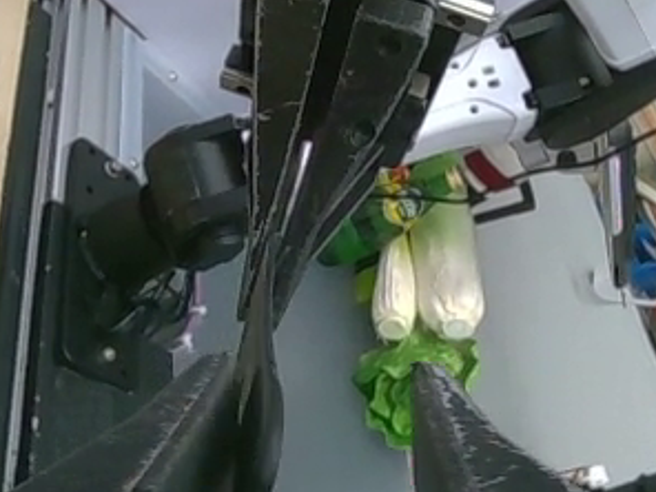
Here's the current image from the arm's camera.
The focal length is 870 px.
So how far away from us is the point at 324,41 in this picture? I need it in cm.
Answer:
~26.9 cm
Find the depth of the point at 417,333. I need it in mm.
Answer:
~941 mm
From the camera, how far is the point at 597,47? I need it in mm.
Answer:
~535 mm
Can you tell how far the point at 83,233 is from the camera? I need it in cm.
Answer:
~62.8 cm
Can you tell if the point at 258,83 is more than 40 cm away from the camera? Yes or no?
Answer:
no
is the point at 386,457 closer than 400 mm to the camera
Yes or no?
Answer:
no
